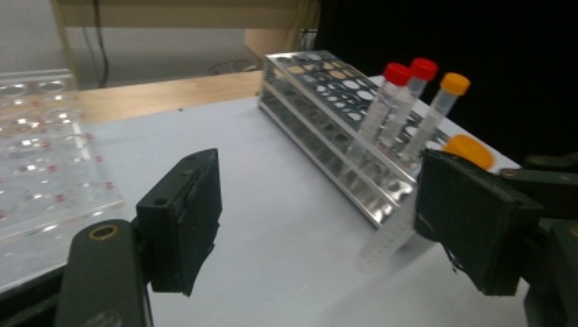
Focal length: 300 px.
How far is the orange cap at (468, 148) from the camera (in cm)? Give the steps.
Actual size ≈ 2.2 cm
Endpoints: (449, 140), (492, 159)
Size in pixels = √((492 - 449)² + (159 - 140)²) = 47 px
Distance = focal length × actual size / size in pixels = 300 × 2.2 / 47 = 14.0 cm
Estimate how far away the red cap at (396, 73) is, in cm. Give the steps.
Actual size ≈ 2.0 cm
Endpoints: (385, 68), (408, 79)
Size in pixels = √((408 - 385)² + (79 - 68)²) = 25 px
Distance = focal length × actual size / size in pixels = 300 × 2.0 / 25 = 24.0 cm
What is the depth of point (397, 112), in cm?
28.5
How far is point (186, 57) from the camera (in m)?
1.912
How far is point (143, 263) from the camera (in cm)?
6.4
